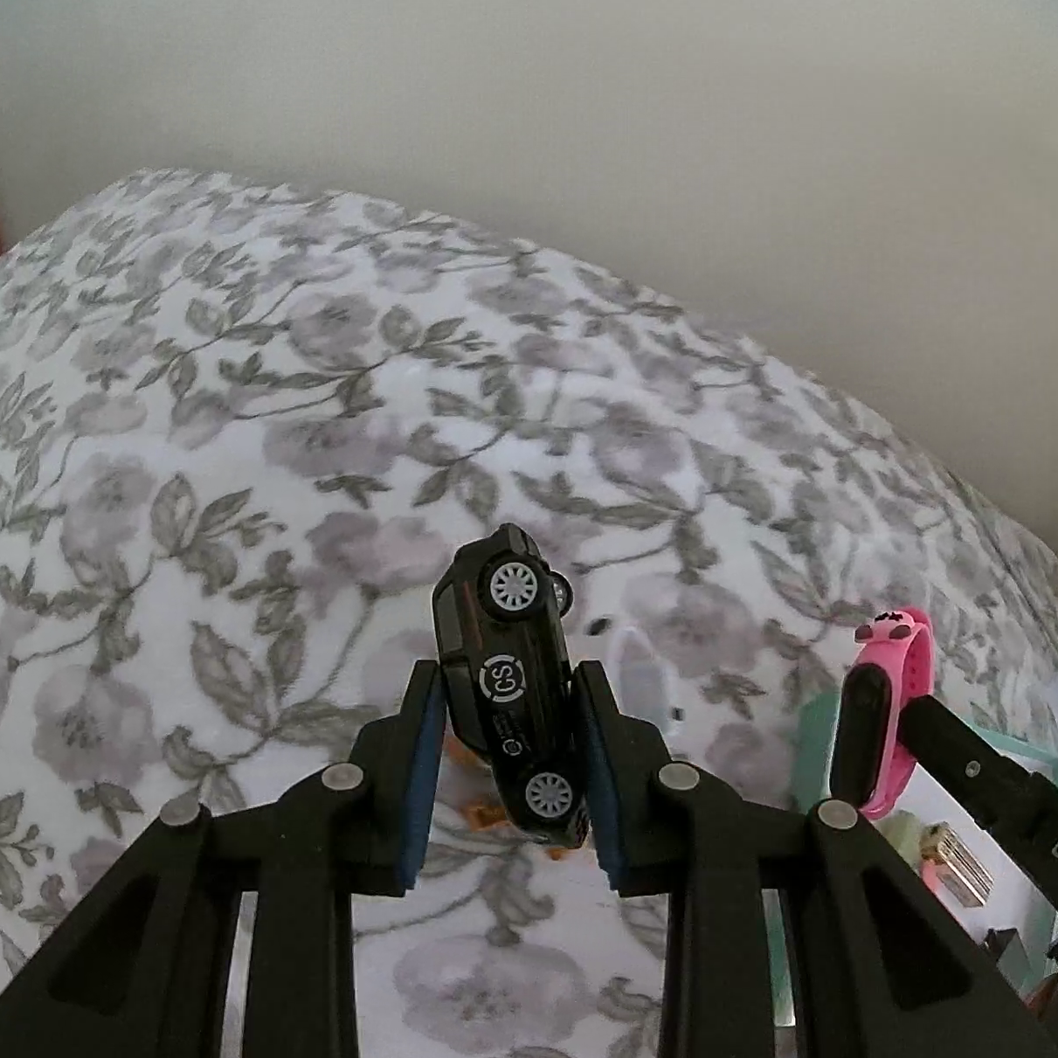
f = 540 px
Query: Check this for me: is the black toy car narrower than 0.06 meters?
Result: Yes
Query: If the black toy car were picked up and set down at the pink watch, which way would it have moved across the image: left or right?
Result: Right
